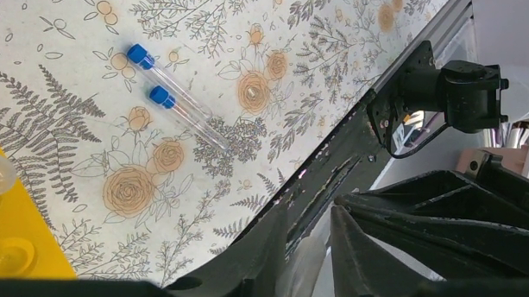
end effector to the blue cap seen at (x=138, y=54) axial: 150mm.
the blue cap seen at (x=138, y=54) left/right of gripper: Left.
